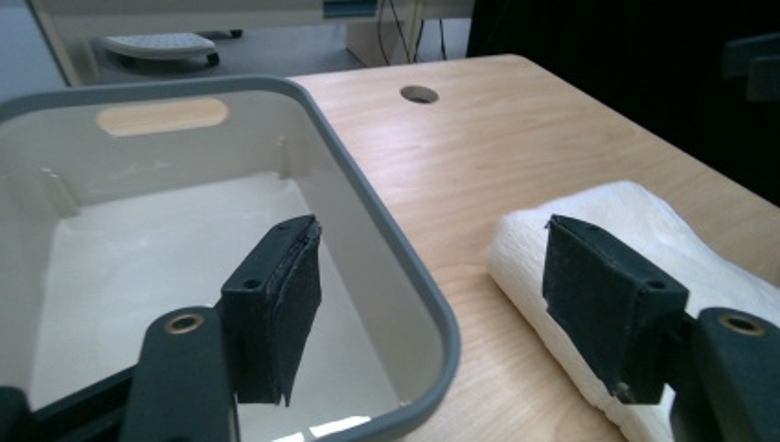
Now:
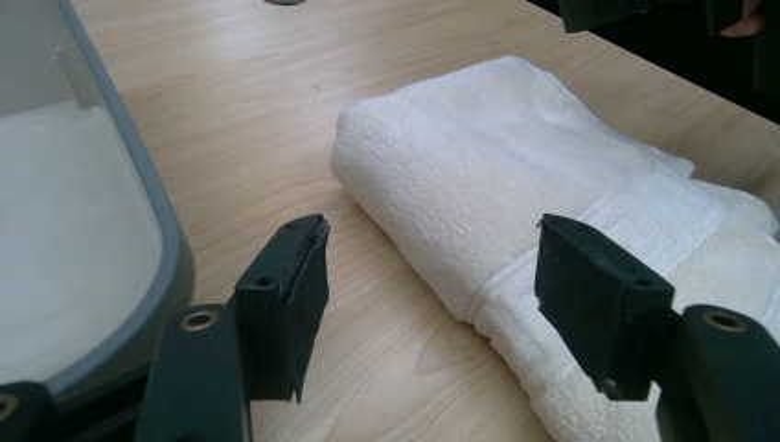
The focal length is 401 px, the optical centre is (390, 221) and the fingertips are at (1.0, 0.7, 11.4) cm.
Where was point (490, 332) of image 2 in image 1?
[622, 421]
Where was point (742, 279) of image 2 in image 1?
out of view
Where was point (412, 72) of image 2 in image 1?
[532, 176]
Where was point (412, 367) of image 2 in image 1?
[551, 438]
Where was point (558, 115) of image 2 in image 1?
[671, 238]
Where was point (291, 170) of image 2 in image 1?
[441, 252]
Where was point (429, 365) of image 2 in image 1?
[566, 439]
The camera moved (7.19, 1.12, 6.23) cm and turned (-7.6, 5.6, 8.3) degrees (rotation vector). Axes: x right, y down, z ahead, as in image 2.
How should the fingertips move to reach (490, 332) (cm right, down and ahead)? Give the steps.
Match in image 1: (622, 421)
Lens distortion: small
With the camera's turn undone = (622, 421) rotated by (7.6, -5.6, -8.3) degrees = (583, 322)
Parallax in x = 583 - 490 = 93 px
Pixels from centre = 583 - 390 = 193 px
Depth = (focal length * move right - pixels from centre * move ahead) / parallax = (401 * 7.19 - 193 * 6.23) / 93 = (2883.19 - 1202.39) / 93 = 1680.8 / 93 = 18.1 cm
Right of the camera = (x - centre x) * depth / focal length = (490 - 390) * 18.1 / 401 = 4.5 cm
Down from the camera = (y - centre y) * depth / focal length = (332 - 221) * 18.1 / 401 = 5.0 cm
From the fingertips = (right, down, depth) - fingertips = (4.5, 5.0, 18.1) - (1.0, 0.7, 11.4) = (3.5, 4.3, 6.7) cm
Would the fingertips close on that exact spot? no
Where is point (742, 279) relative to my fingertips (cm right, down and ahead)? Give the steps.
Match in image 1: out of view, so can't triangulate
Estimated depth ≈ 17.8 cm
Right of the camera ≈ 15.8 cm
Down from the camera ≈ 2.6 cm
From the fingertips = (right, down, depth) - fingertips = (15.8, 2.6, 17.8) - (1.0, 0.7, 11.4) = (14.8, 1.9, 6.4) cm
Would the fingertips close on that exact spot? no
